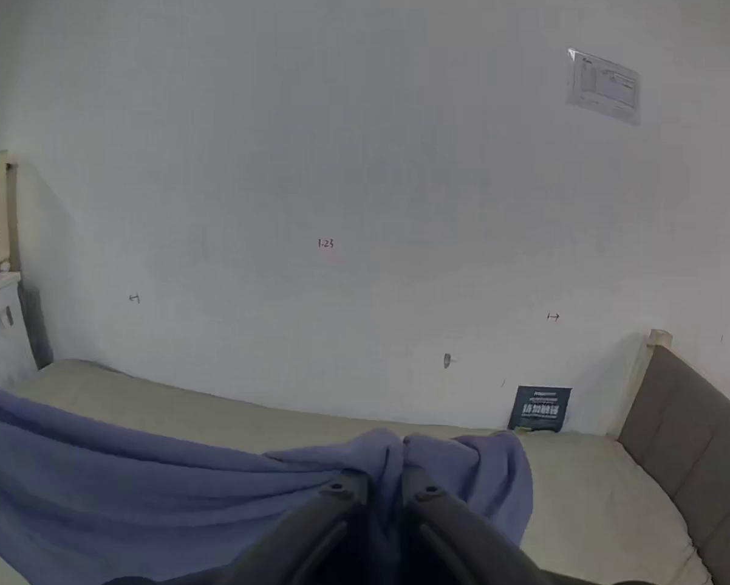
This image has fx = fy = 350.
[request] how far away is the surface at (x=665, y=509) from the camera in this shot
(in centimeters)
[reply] 46.2 centimeters.
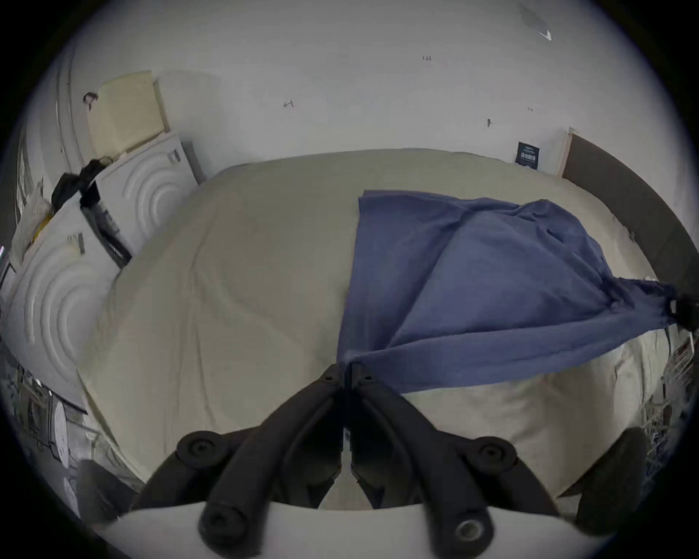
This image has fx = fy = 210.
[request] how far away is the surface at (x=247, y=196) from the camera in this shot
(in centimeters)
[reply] 53.2 centimeters.
